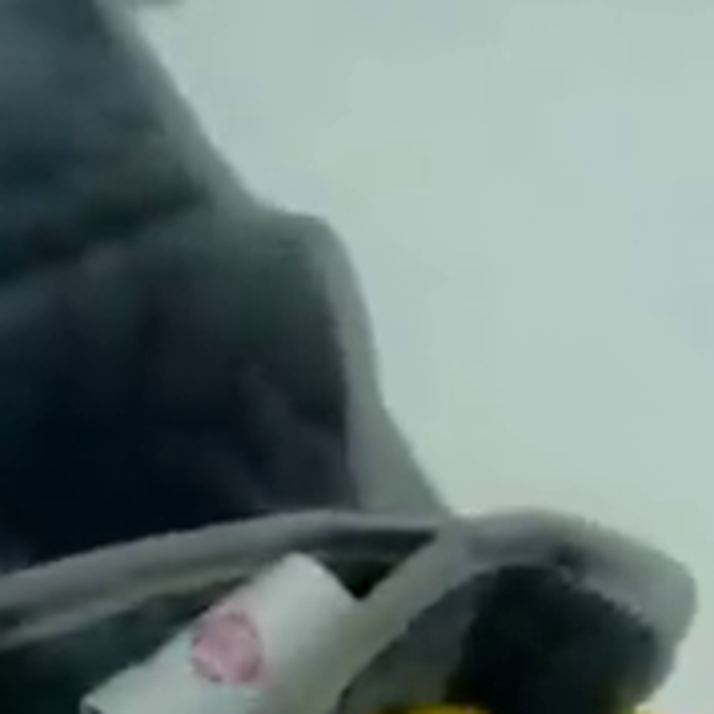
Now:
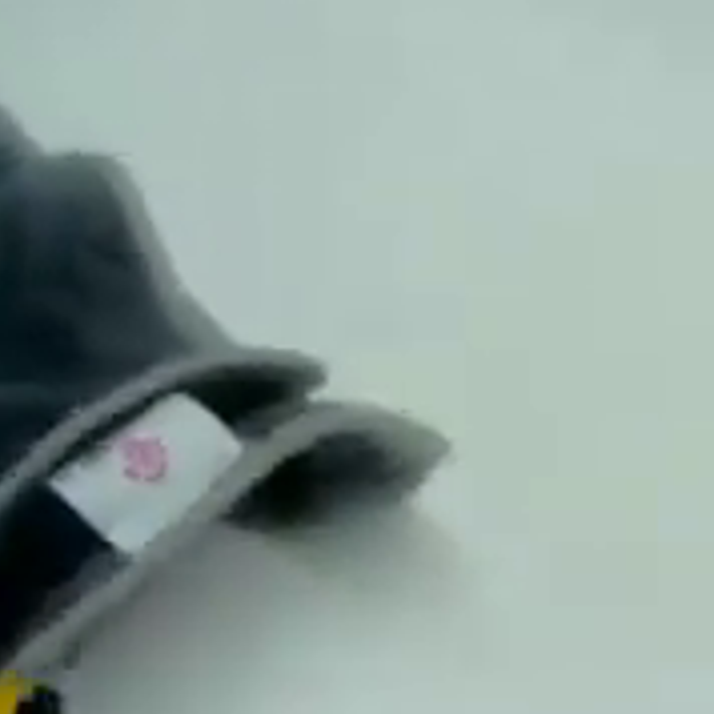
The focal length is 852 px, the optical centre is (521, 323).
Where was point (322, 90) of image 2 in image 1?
[633, 158]
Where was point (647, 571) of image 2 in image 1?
out of view
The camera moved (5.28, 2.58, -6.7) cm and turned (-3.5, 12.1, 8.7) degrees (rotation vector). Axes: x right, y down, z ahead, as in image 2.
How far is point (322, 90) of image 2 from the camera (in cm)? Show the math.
In image 1: (633, 158)
Lens distortion: too large to triangulate
Estimated depth ≈ 34.7 cm
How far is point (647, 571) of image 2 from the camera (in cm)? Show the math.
In image 1: out of view, so can't triangulate
Estimated depth ≈ 20.8 cm
